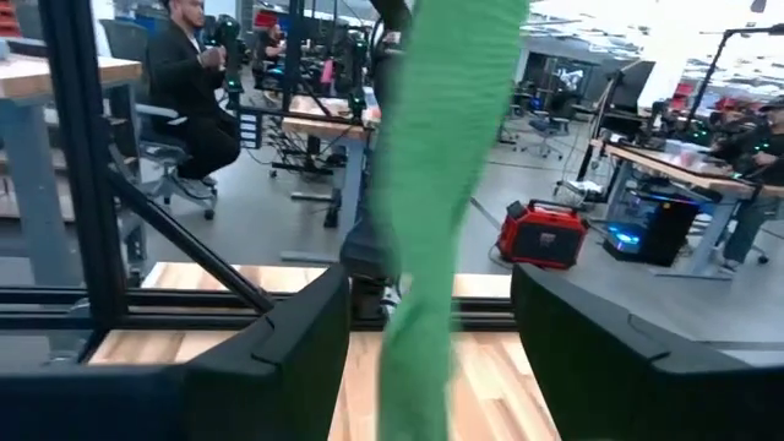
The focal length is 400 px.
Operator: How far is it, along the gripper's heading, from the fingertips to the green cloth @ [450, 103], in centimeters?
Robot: 1.0 centimeters
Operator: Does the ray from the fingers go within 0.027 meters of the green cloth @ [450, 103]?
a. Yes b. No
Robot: b.
